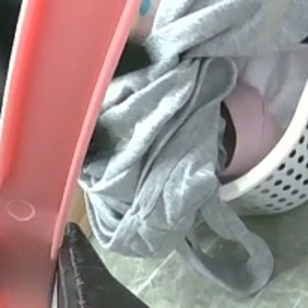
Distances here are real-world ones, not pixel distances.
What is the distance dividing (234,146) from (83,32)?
1.158 feet

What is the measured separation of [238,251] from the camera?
0.484 metres

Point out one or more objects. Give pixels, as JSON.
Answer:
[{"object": "pink hanger", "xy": [56, 94]}]

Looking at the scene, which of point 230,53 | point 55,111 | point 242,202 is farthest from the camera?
point 242,202

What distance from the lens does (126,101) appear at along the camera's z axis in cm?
42.2

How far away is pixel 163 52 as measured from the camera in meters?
0.402

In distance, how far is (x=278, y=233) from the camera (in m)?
0.504

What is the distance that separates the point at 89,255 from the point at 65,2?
5.2 cm

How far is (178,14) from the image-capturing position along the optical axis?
0.417 meters

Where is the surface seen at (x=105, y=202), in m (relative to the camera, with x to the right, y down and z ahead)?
(-0.041, 0.040, 0.493)

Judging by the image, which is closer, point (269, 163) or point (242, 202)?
point (269, 163)

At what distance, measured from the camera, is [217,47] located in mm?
406

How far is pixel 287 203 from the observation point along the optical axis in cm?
48.2

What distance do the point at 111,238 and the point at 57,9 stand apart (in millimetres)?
405

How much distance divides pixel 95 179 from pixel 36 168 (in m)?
0.380

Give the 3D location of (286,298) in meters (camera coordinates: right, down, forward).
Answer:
(0.098, 0.110, 0.472)

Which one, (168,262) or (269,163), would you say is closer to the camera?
(269,163)

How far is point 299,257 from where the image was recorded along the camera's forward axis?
481 millimetres
